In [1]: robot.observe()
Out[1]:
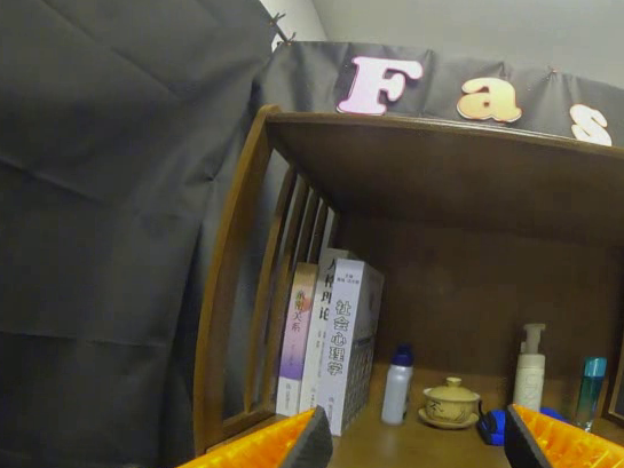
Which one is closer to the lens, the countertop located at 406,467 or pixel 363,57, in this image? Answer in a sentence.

The countertop located at 406,467 and pixel 363,57 differ in depth, and the closer of them is the countertop located at 406,467.

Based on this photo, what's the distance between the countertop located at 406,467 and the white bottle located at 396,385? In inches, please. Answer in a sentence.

Taking depth into account, the countertop located at 406,467 and the white bottle located at 396,385 are 6.0 inches apart.

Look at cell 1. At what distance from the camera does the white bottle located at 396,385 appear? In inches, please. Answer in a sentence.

The camera sees the white bottle located at 396,385 at a depth of 18.0 inches.

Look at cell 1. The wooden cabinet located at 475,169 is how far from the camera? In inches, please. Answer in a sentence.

The camera is separated from the wooden cabinet located at 475,169 by 14.8 inches.

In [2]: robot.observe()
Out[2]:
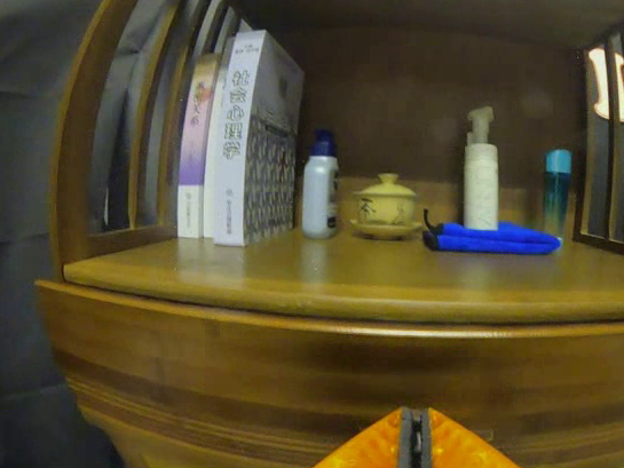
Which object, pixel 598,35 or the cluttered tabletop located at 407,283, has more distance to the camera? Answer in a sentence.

Comparing the cluttered tabletop located at 407,283 and pixel 598,35, the more distant object is pixel 598,35.

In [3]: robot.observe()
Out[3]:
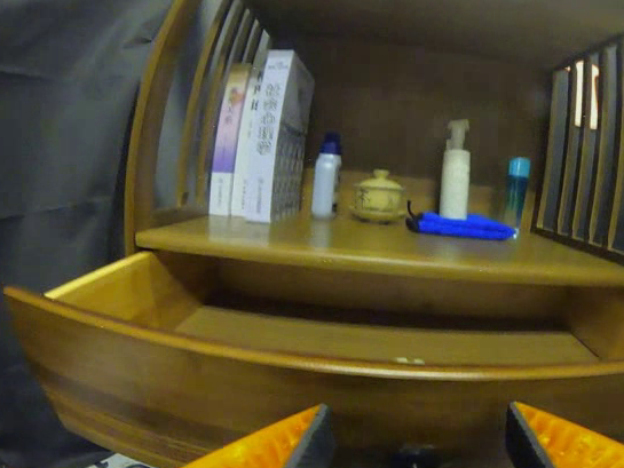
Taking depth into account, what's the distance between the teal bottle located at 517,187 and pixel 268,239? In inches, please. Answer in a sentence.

Pixel 268,239 lies at a distance from the teal bottle located at 517,187 of about 15.8 inches.

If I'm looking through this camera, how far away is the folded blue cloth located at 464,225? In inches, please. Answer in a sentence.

Seen from the camera, the folded blue cloth located at 464,225 lies at a depth of 18.6 inches.

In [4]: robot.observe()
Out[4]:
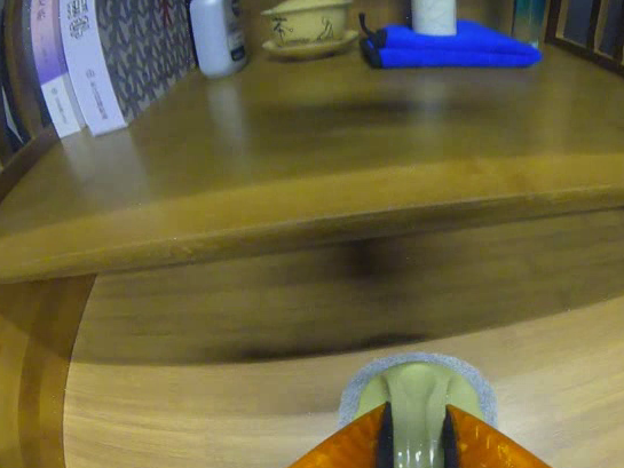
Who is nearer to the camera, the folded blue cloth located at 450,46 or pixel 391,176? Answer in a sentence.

Out of the folded blue cloth located at 450,46 and pixel 391,176, closest to the camera is pixel 391,176.

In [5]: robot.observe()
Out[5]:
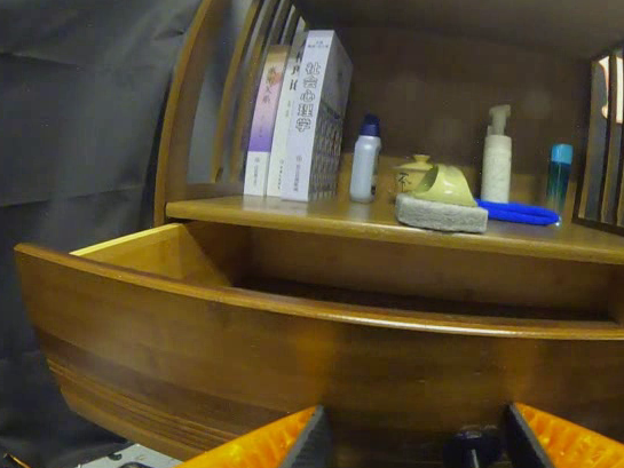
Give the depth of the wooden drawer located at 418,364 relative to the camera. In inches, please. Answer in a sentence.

The wooden drawer located at 418,364 appears at a camera distance of 5.2 inches.

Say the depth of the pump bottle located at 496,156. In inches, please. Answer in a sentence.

From the lens, the pump bottle located at 496,156 is about 19.7 inches away.

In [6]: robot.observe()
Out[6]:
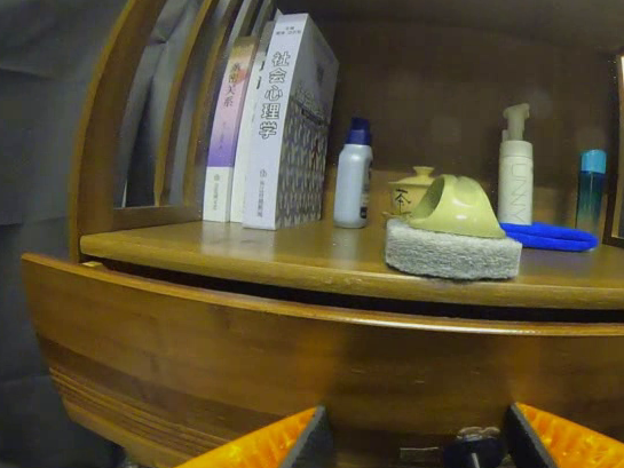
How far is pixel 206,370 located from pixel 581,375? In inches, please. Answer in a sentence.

From pixel 206,370 to pixel 581,375 it is 6.6 inches.

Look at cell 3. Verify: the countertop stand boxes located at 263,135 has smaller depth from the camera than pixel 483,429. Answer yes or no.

no

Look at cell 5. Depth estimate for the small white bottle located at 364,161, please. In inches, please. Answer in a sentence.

The depth of the small white bottle located at 364,161 is 19.8 inches.

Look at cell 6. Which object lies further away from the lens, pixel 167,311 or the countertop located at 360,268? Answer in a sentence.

Of pixel 167,311 and the countertop located at 360,268, the more distant from the viewpoint is the countertop located at 360,268.

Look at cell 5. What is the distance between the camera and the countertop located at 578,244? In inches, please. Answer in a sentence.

The photo places the countertop located at 578,244 at a depth of 10.9 inches.

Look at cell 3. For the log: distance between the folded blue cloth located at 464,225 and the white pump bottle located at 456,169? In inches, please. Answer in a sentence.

Between the folded blue cloth located at 464,225 and the white pump bottle located at 456,169, the distance is 4.9 inches.

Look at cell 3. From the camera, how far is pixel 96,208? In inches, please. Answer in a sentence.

The camera is separated from pixel 96,208 by 32.9 inches.

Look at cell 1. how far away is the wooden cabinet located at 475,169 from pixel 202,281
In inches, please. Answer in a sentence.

The vector from pixel 202,281 to the wooden cabinet located at 475,169 has a length of 31.4 inches.

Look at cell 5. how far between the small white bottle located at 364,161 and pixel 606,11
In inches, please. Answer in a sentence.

The distance from the small white bottle located at 364,161 to pixel 606,11 is 17.4 inches.

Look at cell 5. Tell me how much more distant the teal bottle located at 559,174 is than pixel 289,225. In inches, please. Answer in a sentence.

Along the optical axis, the teal bottle located at 559,174 lies beyond pixel 289,225 by 6.3 inches.

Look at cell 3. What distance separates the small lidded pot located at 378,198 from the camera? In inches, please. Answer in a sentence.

Along the camera's viewing axis, the small lidded pot located at 378,198 is 20.7 inches out.

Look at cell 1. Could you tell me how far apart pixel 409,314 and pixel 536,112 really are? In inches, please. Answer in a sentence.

The distance from pixel 409,314 to pixel 536,112 is 42.5 inches.

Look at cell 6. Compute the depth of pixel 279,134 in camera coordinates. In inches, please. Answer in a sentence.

The range from the camera to pixel 279,134 is 13.3 inches.

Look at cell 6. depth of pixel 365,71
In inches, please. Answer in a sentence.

The distance from the camera to pixel 365,71 comes out to 20.2 inches.

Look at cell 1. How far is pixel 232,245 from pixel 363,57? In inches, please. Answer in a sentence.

Pixel 232,245 and pixel 363,57 are 52.5 inches apart.

